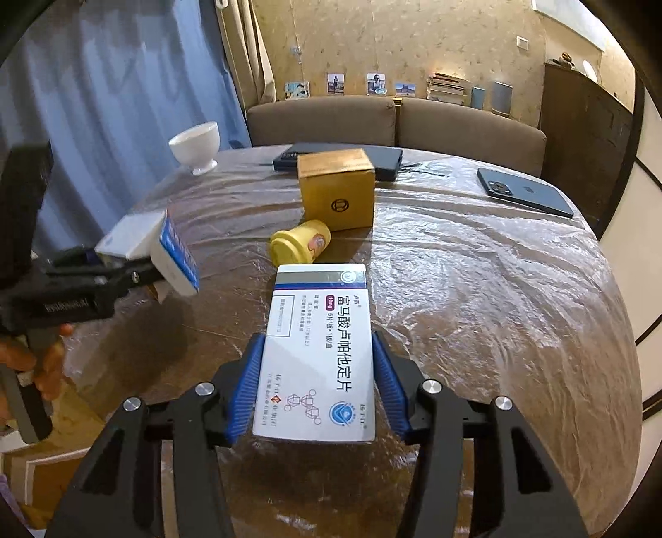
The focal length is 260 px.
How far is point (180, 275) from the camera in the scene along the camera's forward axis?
0.129 m

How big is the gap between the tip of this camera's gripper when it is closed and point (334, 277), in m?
0.038

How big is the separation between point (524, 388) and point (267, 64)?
1761 millimetres

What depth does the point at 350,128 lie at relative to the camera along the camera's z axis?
123.9cm

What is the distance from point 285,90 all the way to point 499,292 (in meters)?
1.737

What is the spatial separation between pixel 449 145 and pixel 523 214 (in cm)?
122.4

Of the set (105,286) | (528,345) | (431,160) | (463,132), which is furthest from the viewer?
(463,132)

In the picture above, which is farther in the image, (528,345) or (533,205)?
(533,205)

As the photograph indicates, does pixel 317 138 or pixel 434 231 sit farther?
pixel 317 138

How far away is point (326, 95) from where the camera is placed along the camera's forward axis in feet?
4.243

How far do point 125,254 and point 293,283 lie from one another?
108 millimetres

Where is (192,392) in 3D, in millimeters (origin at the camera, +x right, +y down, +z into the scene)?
(-42, 37, 70)

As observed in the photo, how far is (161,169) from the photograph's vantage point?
85.0 cm

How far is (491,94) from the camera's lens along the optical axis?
962mm

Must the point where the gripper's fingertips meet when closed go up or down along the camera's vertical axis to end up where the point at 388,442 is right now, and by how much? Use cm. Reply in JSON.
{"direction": "down", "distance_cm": 4.4}

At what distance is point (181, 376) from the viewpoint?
0.451ft

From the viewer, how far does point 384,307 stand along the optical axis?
6.10 inches

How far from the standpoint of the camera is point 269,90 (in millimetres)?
1262

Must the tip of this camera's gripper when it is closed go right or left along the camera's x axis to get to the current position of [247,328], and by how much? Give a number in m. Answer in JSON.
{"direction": "left", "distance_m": 0.048}

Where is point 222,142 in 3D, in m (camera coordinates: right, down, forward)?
(-0.555, -0.774, 1.225)

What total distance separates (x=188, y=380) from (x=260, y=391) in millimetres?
72

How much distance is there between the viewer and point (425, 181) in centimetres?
24.6

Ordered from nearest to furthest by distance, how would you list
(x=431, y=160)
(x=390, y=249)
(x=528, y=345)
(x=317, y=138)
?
(x=528, y=345)
(x=390, y=249)
(x=431, y=160)
(x=317, y=138)

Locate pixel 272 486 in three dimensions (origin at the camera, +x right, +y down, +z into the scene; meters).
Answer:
(-0.024, 0.103, 0.093)

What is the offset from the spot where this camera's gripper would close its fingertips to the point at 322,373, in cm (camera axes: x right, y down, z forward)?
(0.0, 0.2, -3.0)

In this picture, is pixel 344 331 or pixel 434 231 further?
pixel 434 231

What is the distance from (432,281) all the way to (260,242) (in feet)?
0.458
